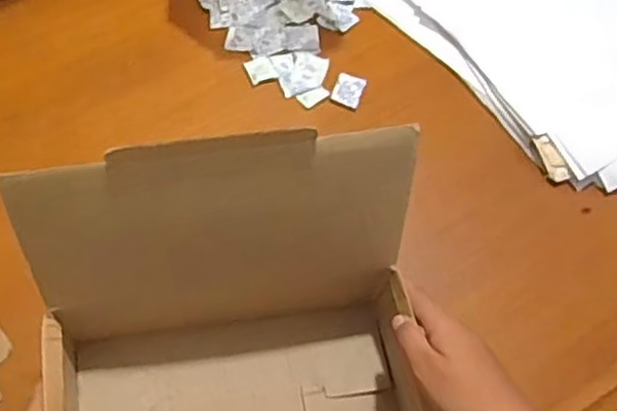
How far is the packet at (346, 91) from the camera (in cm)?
73.3
